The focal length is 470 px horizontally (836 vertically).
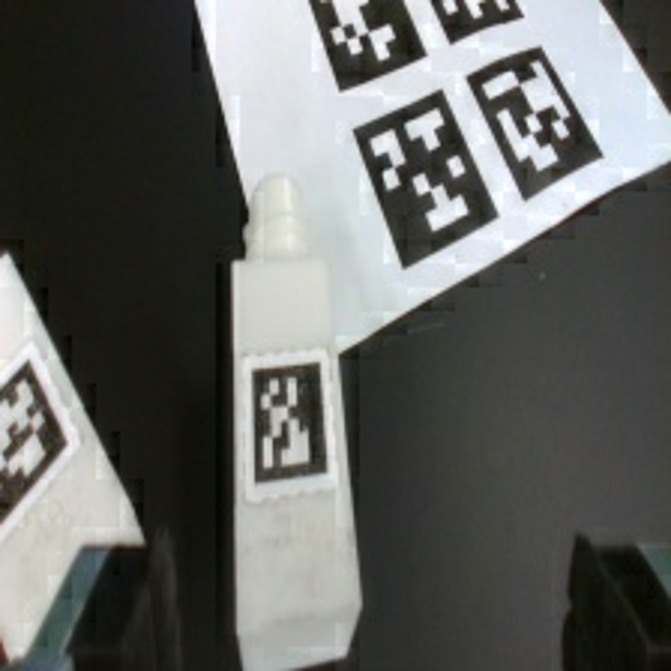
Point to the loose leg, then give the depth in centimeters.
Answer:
(286, 420), 13.0 centimeters

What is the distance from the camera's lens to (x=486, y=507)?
0.528 feet

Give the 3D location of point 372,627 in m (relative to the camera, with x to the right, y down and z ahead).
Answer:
(0.010, 0.051, 0.144)

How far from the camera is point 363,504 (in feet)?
0.515

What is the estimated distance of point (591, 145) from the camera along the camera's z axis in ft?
0.738

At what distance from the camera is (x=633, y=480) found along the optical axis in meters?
0.170

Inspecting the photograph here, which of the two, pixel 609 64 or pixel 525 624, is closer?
pixel 525 624

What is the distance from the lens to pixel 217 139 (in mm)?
203

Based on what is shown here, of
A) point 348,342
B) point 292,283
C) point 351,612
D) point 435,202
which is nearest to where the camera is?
point 351,612

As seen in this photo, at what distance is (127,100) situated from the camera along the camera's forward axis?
205mm

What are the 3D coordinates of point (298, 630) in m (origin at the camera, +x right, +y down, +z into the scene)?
(-0.010, 0.041, 0.115)

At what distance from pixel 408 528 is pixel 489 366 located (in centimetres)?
5.0

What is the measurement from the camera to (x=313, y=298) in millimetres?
145

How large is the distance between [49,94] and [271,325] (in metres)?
0.132

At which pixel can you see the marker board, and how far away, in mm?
(450, 151), 215 mm

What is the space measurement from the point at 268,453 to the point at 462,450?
7.5 cm

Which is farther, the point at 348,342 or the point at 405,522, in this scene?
the point at 348,342

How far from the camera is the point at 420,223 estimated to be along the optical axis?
0.652 feet

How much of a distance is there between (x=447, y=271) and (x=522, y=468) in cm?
5.2
